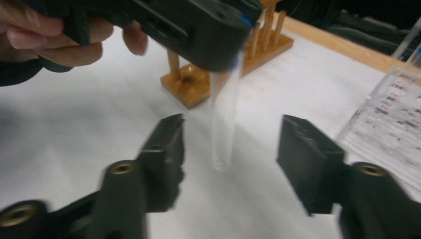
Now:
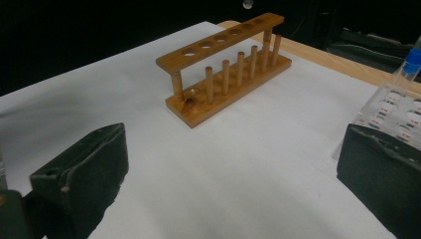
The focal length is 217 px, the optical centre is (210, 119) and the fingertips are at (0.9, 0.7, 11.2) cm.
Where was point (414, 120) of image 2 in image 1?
out of view
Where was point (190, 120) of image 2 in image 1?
[186, 101]
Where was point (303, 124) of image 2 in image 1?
[304, 108]
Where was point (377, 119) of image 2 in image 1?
[387, 104]
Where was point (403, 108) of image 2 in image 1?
[413, 92]
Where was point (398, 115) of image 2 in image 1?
[408, 99]
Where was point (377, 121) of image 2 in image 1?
[387, 106]
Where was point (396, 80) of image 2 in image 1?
[407, 64]
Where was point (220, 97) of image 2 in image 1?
[219, 76]
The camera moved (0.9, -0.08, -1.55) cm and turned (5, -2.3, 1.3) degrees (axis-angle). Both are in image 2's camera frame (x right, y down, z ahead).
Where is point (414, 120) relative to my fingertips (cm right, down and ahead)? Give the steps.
Same point in image 1: out of view, so can't triangulate
Depth ~ 20.5 cm
Right of the camera ~ 19.5 cm
Down from the camera ~ 0.2 cm
Offset = (right, down, depth) - fingertips = (19.5, 0.2, 20.5) - (0.9, 0.7, 11.2) = (18.6, -0.5, 9.3) cm
Is that point where the fingertips would close? no
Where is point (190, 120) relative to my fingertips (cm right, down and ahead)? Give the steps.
Same point in image 1: (186, 101)
Lens distortion: small
Corrected for the turn = (186, 101) rotated by (-5, 2.3, -1.3) degrees = (195, 120)
Shift in x = 195 - 190 = 5 px, too small to triangulate
Depth ~ 30.0 cm
Right of the camera ~ -2.8 cm
Down from the camera ~ 0.3 cm
Offset = (right, down, depth) - fingertips = (-2.8, 0.3, 30.0) - (0.9, 0.7, 11.2) = (-3.7, -0.4, 18.8) cm
Is that point where the fingertips would close? no
